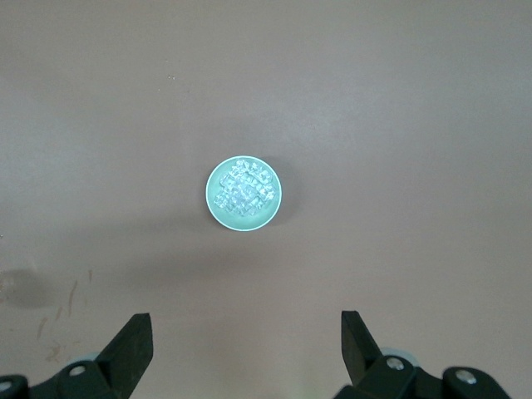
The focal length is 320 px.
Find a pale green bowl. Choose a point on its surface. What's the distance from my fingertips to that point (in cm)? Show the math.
Where the fingertips would meet: pixel (246, 317), depth ≈ 16.4 cm
Pale green bowl: pixel (235, 222), depth ≈ 59.3 cm
Forward = object depth - fingertip depth = 59.3 - 16.4 = 42.9 cm
Right of the fingertips ≈ -4.9 cm
Down from the fingertips ≈ -2.0 cm
Distance = sqrt(forward^2 + right^2 + down^2) = sqrt(42.9^2 + (-4.9)^2 + (-2.0)^2) = 43.2 cm
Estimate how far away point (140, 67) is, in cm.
59.0
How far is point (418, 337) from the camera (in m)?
0.661
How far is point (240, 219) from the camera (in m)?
0.598
